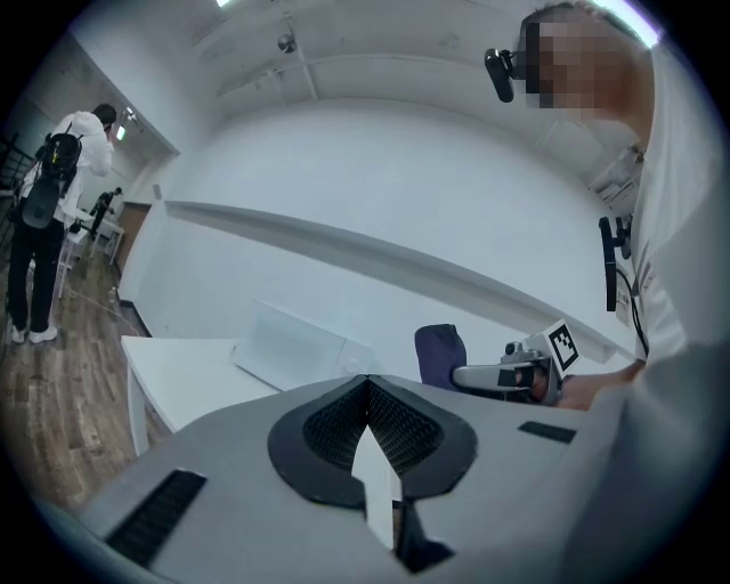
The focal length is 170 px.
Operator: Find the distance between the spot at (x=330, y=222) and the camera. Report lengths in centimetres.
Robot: ~86.9 centimetres
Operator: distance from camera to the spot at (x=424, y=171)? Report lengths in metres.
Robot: ~0.902 metres
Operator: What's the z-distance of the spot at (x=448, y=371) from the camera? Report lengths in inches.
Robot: ~7.4 inches
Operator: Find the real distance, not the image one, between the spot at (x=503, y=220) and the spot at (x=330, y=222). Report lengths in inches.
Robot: ~38.9 inches
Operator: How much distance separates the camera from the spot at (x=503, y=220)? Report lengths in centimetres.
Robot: ~79.7 centimetres
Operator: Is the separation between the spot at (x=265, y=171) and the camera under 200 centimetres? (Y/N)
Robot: Y
